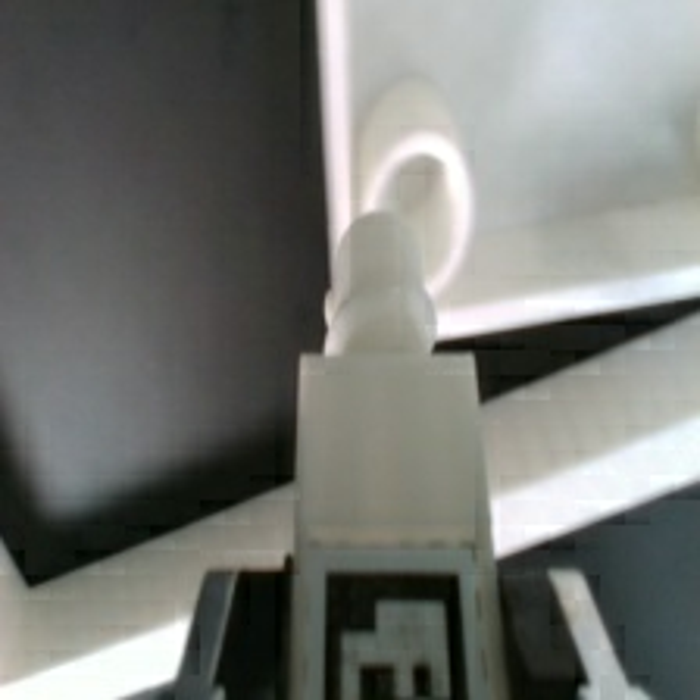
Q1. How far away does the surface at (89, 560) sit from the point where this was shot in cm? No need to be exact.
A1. about 23 centimetres

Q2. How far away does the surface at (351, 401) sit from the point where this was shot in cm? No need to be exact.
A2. about 8 centimetres

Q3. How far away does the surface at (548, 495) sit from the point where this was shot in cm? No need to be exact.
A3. about 19 centimetres

